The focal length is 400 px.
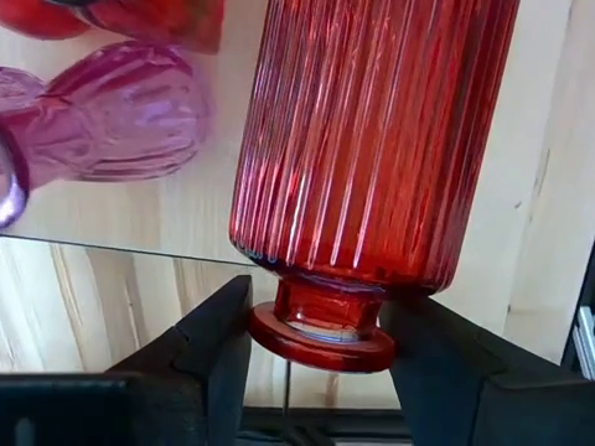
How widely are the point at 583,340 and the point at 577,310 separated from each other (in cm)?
2.4

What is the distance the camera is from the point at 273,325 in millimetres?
84

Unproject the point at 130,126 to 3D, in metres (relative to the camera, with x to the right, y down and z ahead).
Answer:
(-0.068, -0.039, 0.162)

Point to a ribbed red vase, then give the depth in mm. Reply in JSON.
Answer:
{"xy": [370, 138], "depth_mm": 76}

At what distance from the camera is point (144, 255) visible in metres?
0.313

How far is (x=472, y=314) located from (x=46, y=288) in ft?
1.150

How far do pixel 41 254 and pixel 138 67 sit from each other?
0.718 feet

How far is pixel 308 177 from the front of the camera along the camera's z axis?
0.257 feet

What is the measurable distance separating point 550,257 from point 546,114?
108 millimetres

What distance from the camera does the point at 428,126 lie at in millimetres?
77

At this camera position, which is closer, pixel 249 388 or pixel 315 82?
pixel 315 82

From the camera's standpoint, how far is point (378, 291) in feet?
0.265

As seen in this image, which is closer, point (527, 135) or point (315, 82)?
point (315, 82)

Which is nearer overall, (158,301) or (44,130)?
(44,130)

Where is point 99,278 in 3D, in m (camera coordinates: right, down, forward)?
(-0.161, 0.045, 0.321)

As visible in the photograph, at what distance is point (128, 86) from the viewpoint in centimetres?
16.4

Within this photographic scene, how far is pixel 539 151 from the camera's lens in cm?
27.8

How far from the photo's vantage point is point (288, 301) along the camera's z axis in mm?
85
